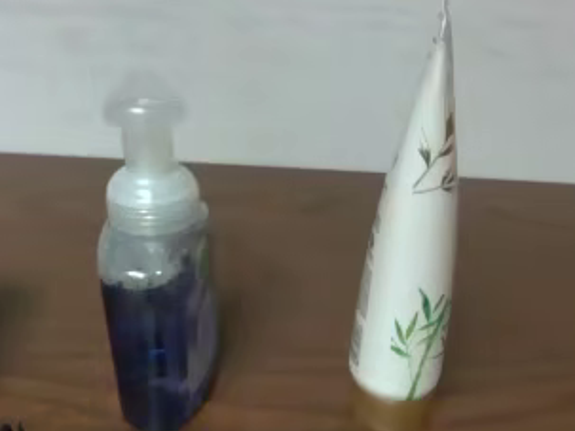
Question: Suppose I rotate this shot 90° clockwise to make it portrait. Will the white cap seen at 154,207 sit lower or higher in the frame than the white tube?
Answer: higher

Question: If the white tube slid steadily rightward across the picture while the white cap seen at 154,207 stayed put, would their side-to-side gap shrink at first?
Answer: no

